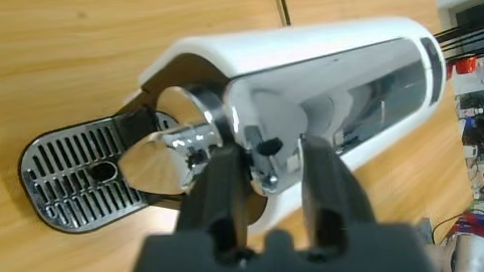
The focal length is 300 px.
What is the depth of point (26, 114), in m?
0.239
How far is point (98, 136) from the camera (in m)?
0.249
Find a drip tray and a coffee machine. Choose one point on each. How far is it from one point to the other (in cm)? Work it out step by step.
Drip tray: pixel (77, 190), depth ≈ 23.8 cm
Coffee machine: pixel (356, 83), depth ≈ 15.9 cm
Difference across the image ≈ 20.9 cm
Depth difference = 23.8 - 15.9 = 7.9 cm
Straight-line distance = sqrt(difference across the image^2 + depth difference^2) = sqrt(20.9^2 + 7.9^2) = 22.3 cm
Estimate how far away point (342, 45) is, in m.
0.158
